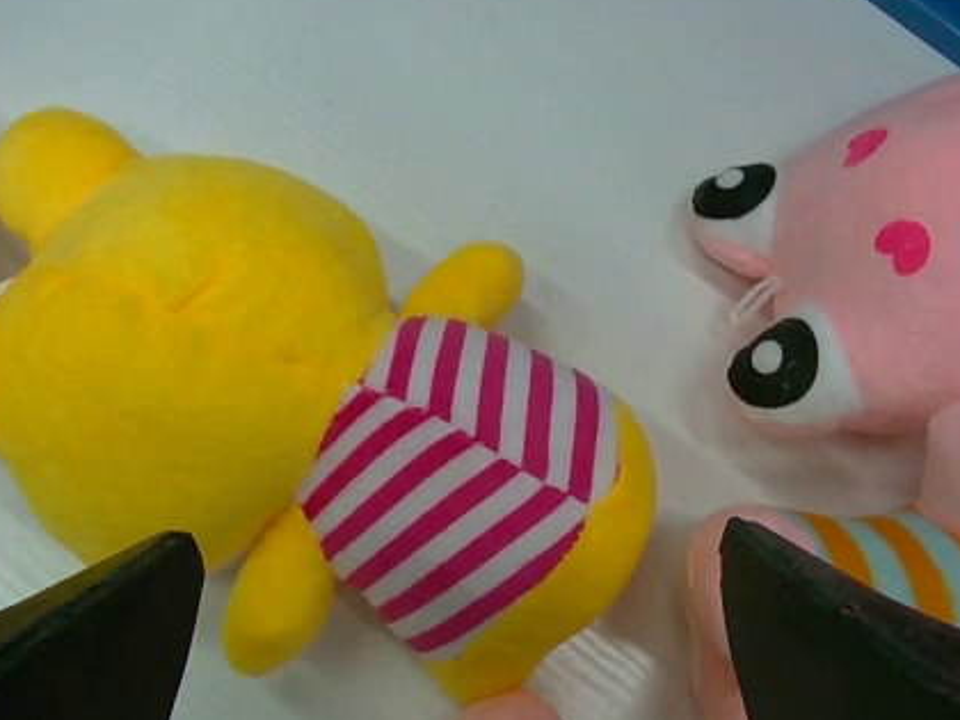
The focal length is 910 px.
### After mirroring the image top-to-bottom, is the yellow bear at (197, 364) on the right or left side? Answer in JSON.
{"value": "left"}

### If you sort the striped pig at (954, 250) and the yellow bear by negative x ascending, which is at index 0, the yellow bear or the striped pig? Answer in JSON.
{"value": "the striped pig"}

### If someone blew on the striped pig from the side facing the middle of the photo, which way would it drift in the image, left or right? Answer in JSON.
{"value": "right"}

